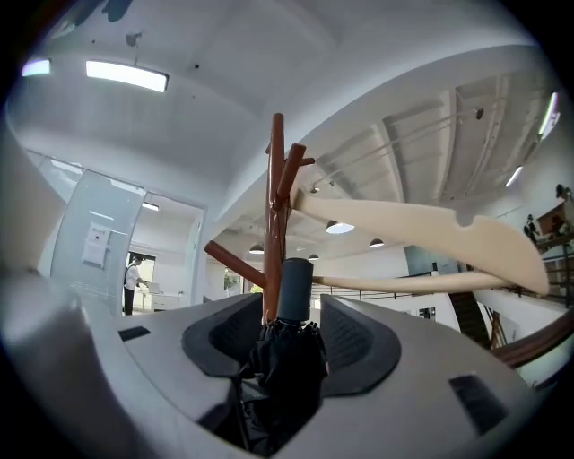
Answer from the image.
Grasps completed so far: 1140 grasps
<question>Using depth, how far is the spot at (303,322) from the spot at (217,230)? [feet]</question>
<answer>8</answer>
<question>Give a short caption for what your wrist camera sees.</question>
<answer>Brown pegged post in a white room</answer>
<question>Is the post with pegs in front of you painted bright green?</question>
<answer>No, it's brown.</answer>
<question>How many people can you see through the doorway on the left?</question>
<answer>You can see one person there.</answer>
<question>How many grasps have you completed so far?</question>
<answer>1140 grasps</answer>
